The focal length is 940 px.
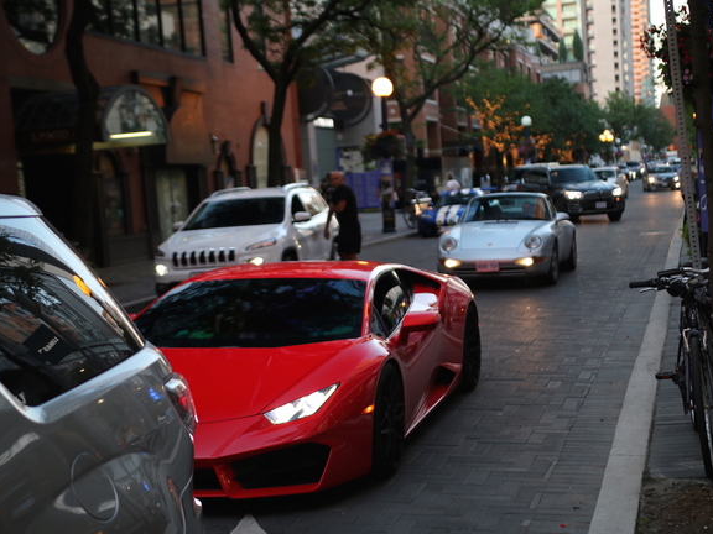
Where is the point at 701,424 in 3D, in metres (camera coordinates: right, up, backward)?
(1.80, -0.83, -4.95)

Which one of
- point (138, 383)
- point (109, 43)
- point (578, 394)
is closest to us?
point (138, 383)

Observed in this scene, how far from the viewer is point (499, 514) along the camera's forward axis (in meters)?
4.91

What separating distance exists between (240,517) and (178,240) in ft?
35.3

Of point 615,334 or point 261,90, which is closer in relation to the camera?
point 615,334

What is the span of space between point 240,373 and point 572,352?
16.0 feet

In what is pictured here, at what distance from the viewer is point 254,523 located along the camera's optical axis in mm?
4875

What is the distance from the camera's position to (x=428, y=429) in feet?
22.0

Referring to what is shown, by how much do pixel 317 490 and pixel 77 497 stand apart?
3042 mm

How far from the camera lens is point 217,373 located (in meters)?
5.33

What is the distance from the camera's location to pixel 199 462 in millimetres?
4787

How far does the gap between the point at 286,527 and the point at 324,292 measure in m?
1.83

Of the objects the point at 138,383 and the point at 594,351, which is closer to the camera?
the point at 138,383

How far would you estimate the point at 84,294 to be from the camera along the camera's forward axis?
2.49m

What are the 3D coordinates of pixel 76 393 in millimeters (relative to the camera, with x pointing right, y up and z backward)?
(-648, -293, -2177)

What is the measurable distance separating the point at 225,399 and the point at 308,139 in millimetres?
32498

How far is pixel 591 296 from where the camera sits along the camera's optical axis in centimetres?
1325

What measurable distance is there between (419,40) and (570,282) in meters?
30.4

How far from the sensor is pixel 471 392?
7820mm

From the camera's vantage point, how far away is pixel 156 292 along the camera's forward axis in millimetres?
15592

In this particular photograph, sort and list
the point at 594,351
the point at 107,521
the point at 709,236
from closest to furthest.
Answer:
the point at 107,521 < the point at 709,236 < the point at 594,351

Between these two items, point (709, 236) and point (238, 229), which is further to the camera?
point (238, 229)

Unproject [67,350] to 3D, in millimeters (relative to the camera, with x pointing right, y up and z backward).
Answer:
(-697, -201, -2270)
